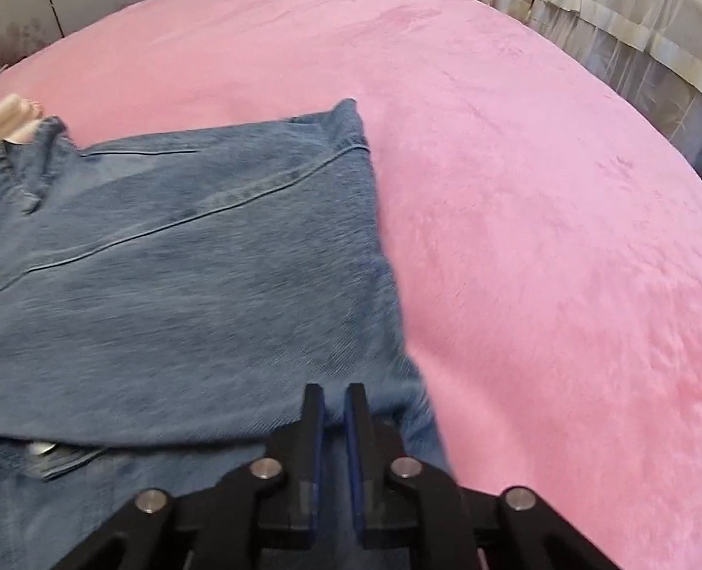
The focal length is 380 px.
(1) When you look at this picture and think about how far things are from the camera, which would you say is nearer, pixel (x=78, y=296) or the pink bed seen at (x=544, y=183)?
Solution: pixel (x=78, y=296)
